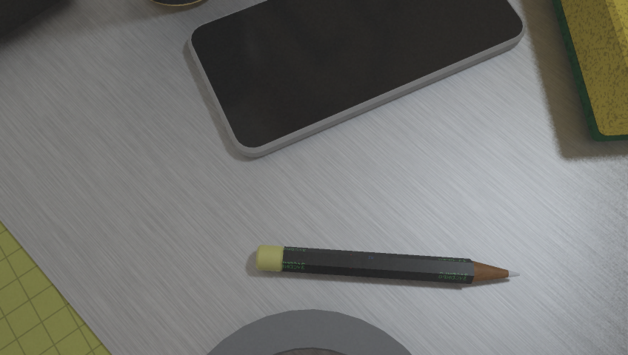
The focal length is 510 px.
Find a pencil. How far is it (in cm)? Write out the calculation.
Position in the image: (376, 265)
Edges: (256, 257), (519, 274)
Size in the image = √((519 − 256)² + (274 − 257)²) = 264 px
Actual size ≈ 11.0 cm
Depth = focal length × actual size / size in the image = 510 × 11.0 / 264 = 21.2 cm
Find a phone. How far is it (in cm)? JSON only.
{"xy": [337, 59], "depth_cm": 24.6}
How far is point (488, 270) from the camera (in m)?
0.211
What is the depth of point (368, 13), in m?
0.256
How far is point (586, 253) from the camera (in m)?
0.223
